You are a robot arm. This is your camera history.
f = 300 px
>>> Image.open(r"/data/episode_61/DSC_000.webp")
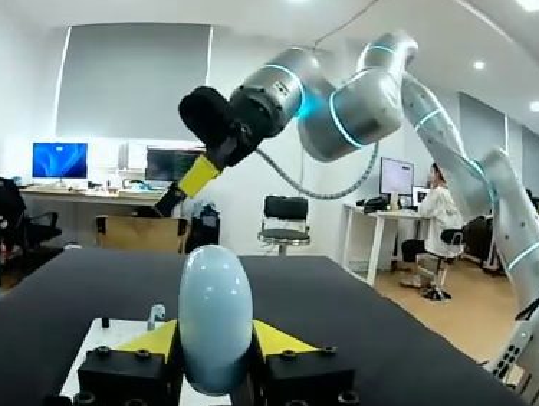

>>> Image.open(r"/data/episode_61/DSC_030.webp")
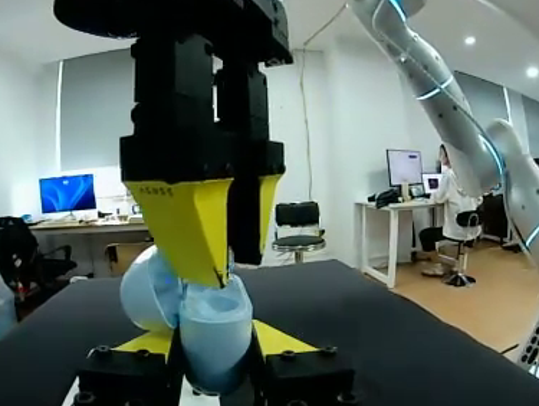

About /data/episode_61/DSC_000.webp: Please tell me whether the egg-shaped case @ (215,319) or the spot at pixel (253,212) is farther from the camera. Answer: spot at pixel (253,212)
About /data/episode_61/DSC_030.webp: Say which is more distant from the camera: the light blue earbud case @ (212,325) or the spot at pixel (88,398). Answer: light blue earbud case @ (212,325)
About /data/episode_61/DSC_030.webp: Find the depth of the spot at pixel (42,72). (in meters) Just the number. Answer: 2.40
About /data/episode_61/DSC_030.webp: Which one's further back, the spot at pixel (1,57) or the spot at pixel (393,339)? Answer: spot at pixel (1,57)
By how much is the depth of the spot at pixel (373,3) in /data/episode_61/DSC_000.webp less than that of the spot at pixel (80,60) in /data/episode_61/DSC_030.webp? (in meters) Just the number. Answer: 0.44
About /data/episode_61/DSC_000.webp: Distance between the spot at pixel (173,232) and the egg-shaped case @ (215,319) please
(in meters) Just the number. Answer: 1.40
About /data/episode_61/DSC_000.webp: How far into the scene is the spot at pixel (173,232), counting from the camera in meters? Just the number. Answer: 1.41
